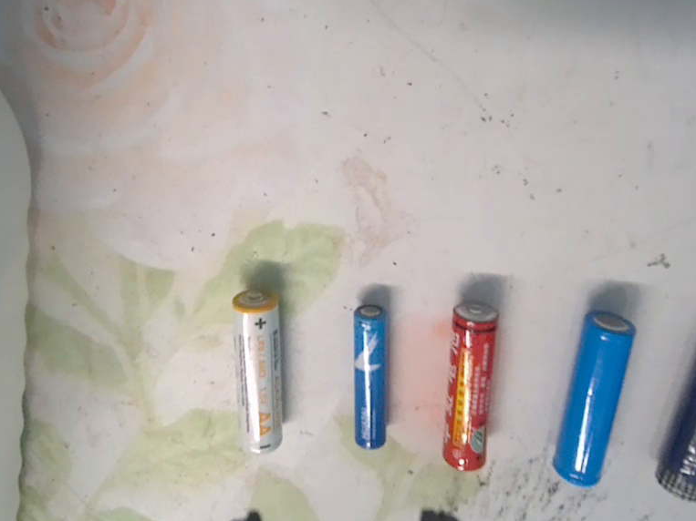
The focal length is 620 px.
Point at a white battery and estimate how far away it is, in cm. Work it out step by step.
Location: (254, 307)
Edge pixels: (255, 290), (262, 452)
Apparent size = sqrt((262 - 255)**2 + (452 - 290)**2) = 162 px
Real size ~ 5.0 cm
Depth = focal length * real size / apparent size = 620 * 5.0 / 162 = 19.1 cm
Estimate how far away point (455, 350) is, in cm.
18.4
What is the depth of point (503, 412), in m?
0.20
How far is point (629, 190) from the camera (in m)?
0.18
